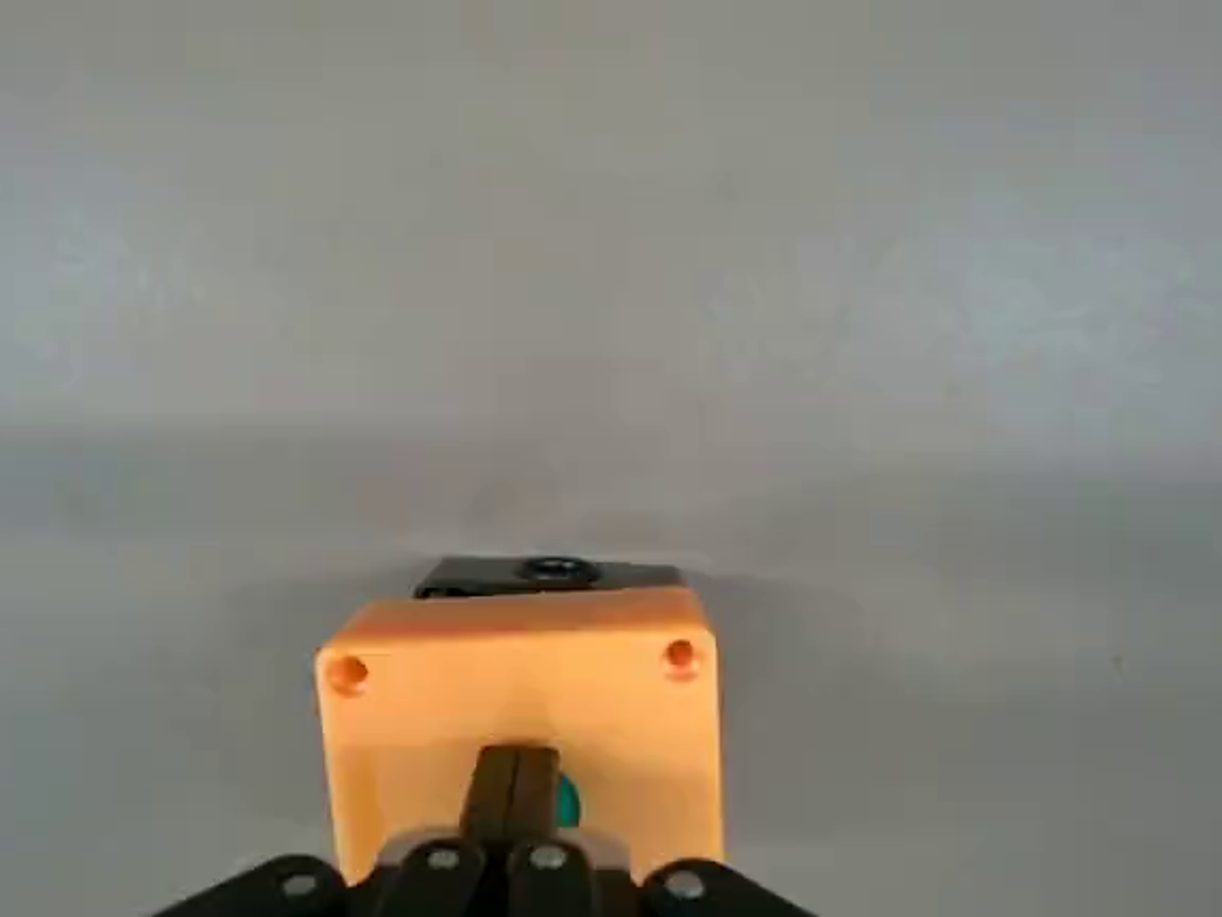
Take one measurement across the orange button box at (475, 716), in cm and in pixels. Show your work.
Real size ≈ 7.8 cm
Edges: (320, 722), (720, 707)
Apparent size = √((720 − 320)² + (722 − 707)²) = 400 px
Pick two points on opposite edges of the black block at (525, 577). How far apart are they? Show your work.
Real size ≈ 7.0 cm
Edges: (426, 577), (680, 577)
Apparent size = 680 − 426 = 254 px
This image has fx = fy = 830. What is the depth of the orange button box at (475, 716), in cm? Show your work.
Distance from the camera = focal length × real size ÷ apparent size = 830 × 7.8 ÷ 400 = 16.2 cm
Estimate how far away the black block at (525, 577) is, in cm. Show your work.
Distance from the camera = focal length × real size ÷ apparent size = 830 × 7.0 ÷ 254 = 22.9 cm
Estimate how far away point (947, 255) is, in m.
0.219
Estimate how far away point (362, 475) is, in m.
0.232
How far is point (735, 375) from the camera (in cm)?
22.5
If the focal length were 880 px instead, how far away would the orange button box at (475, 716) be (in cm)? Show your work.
Distance from the camera = focal length × real size ÷ apparent size = 880 × 7.8 ÷ 400 = 17.2 cm
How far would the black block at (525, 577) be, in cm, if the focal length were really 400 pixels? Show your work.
Distance from the camera = focal length × real size ÷ apparent size = 400 × 7.0 ÷ 254 = 11.0 cm
